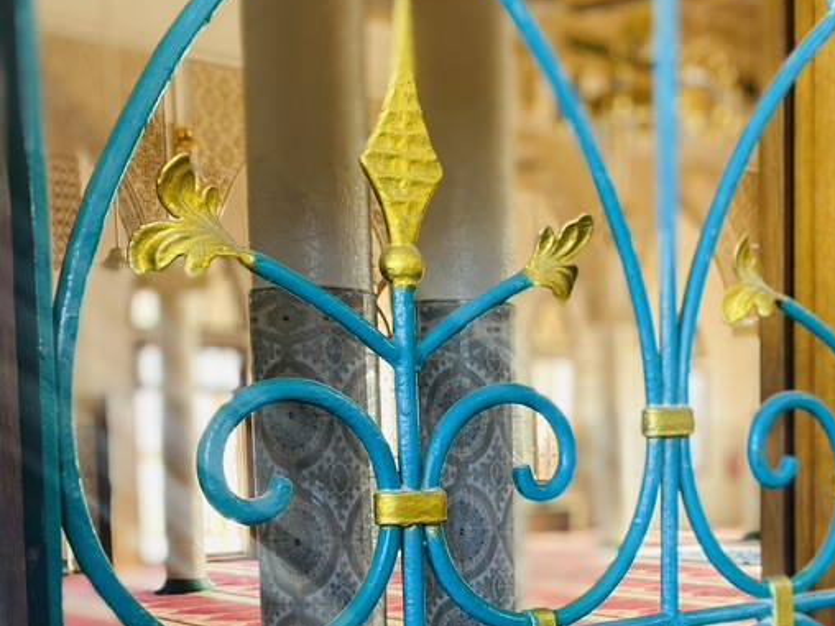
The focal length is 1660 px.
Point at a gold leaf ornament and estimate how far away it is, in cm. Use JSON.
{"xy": [186, 225], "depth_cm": 100.5}
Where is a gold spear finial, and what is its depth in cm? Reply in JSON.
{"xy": [401, 155], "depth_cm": 108.3}
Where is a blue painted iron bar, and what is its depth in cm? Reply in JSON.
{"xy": [671, 352], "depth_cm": 125.5}
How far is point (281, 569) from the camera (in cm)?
115.7
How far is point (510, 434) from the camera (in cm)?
126.1
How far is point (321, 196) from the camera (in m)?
1.230
